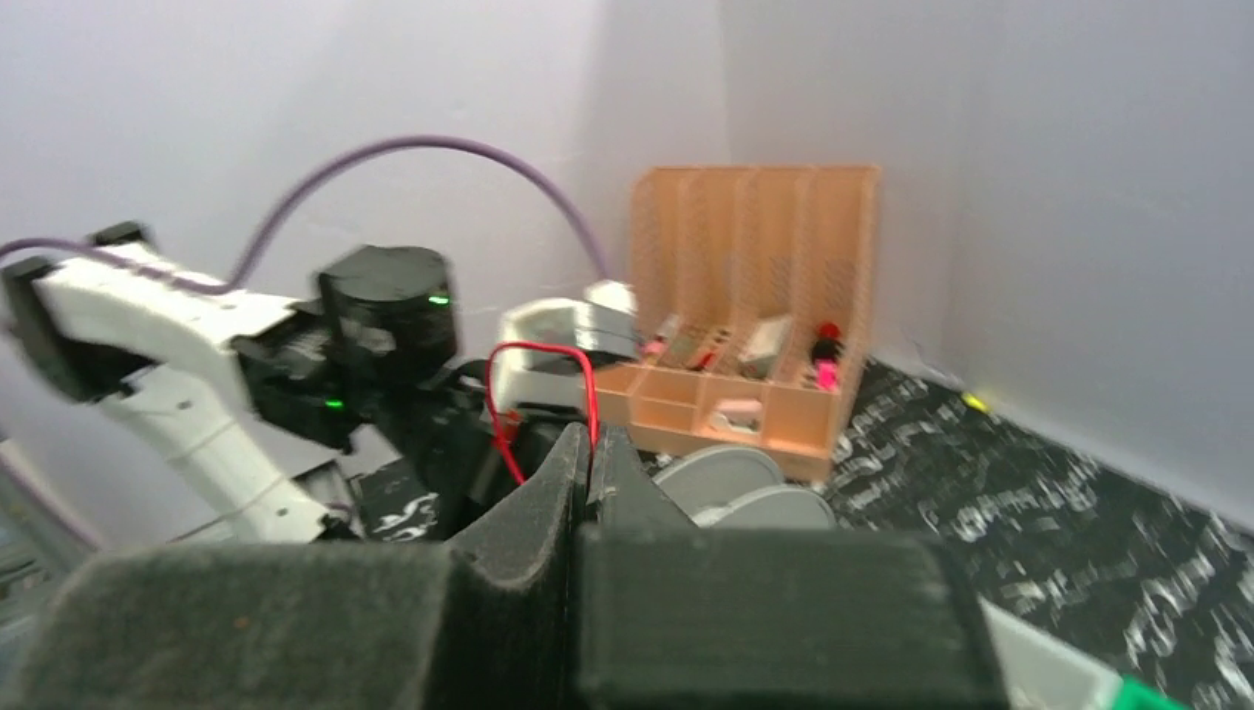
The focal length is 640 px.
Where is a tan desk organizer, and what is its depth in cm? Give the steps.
Position in the image: (750, 235)
Edge pixels: (633, 284), (868, 329)
Size in the image = √((868 − 633)² + (329 − 284)²) = 239 px
True size ≈ 35.4 cm
Depth = focal length × true size / size in the image = 640 × 35.4 / 239 = 94.8 cm
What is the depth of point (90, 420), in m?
0.721
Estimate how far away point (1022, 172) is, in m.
0.690
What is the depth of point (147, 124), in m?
0.649
